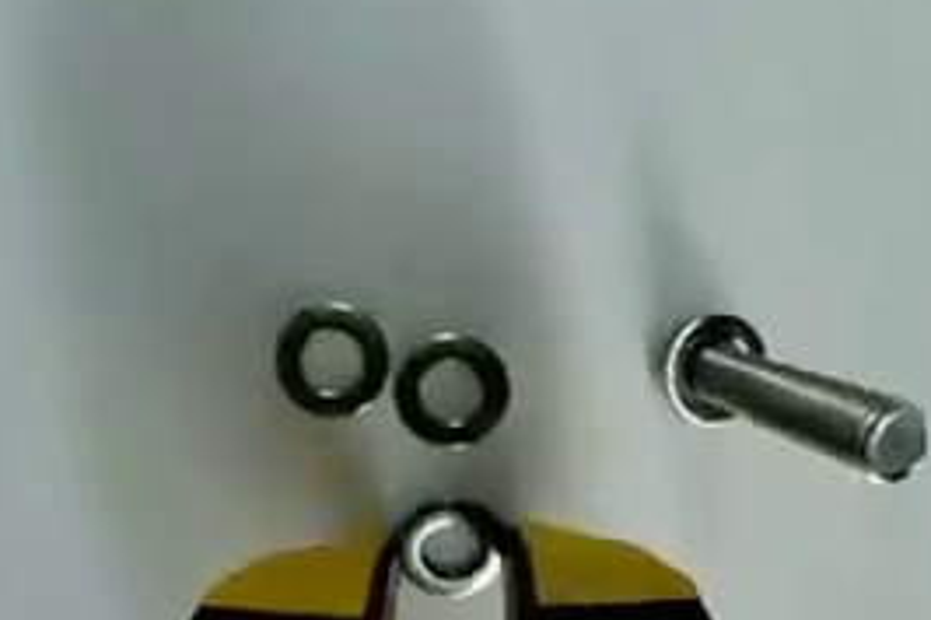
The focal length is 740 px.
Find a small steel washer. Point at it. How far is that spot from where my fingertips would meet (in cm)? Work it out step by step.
Where the fingertips would meet: at (476, 508), depth ≈ 12.8 cm
Small steel washer: at (327, 317), depth ≈ 12.2 cm
Forward = object depth − fingertip depth = 12.2 − 12.8 = -0.6 cm
Right of the fingertips ≈ -2.6 cm
Down from the fingertips ≈ -3.7 cm
Total distance = √(forward² + right² + down²) = √((-0.6)² + (-2.6)² + (-3.7)²) = 4.6 cm
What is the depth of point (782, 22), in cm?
12.7
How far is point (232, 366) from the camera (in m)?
0.12
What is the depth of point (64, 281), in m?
0.12
